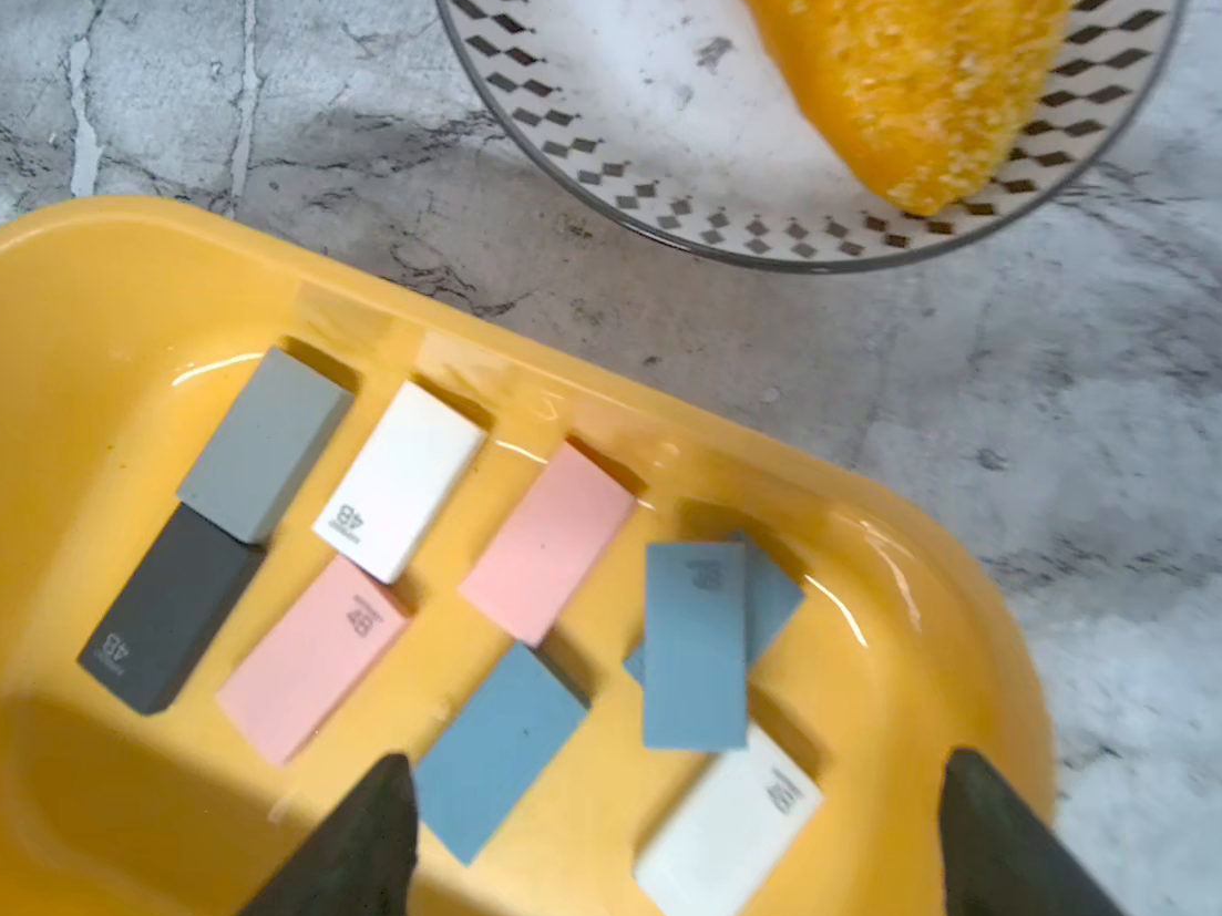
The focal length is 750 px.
Query: Which way would a fan aimed from the black eraser at (187, 580) at the white eraser at (727, 834) push the air, right or left as seen by the camera?
Result: right
Query: If the black eraser at (187, 580) stays put and the white eraser at (727, 834) is nudged so they touch, which way is the white eraser at (727, 834) nudged, right or left, as the camera sees it?
Result: left
